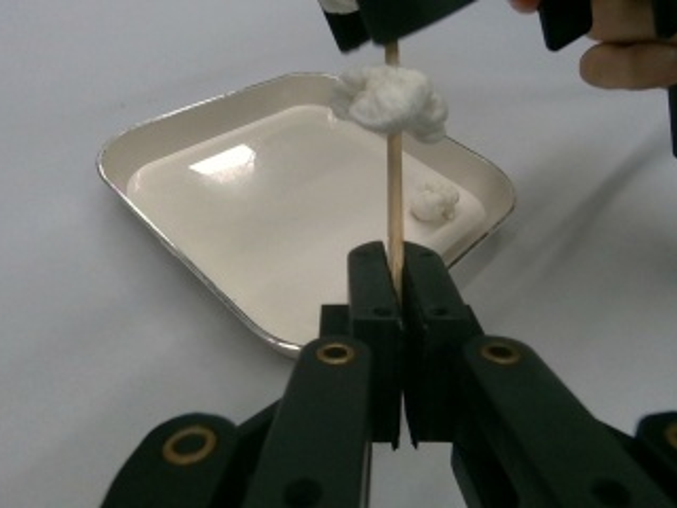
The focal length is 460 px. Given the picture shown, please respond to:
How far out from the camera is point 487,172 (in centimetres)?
23.0

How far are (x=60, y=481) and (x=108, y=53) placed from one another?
26.4 cm

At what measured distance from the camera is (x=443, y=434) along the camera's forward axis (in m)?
0.08

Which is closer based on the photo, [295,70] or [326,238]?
[326,238]

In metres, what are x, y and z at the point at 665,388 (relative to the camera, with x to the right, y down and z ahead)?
(0.126, 0.052, 0.174)

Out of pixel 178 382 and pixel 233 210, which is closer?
pixel 178 382

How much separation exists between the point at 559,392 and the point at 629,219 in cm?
22.8

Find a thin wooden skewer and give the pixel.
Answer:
(396,200)

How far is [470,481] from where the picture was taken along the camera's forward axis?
70mm

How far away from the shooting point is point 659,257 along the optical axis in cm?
22.7

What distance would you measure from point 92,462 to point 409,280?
0.11m

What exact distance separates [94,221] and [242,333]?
86 millimetres

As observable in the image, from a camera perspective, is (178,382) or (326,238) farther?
(326,238)

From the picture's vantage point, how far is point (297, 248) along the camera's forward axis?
197 mm

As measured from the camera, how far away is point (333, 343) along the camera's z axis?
0.07 metres

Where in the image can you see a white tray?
(210, 291)

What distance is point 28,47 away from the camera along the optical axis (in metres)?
0.29

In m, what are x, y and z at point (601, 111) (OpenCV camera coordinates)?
(0.192, -0.104, 0.331)

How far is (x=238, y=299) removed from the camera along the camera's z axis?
6.90 inches
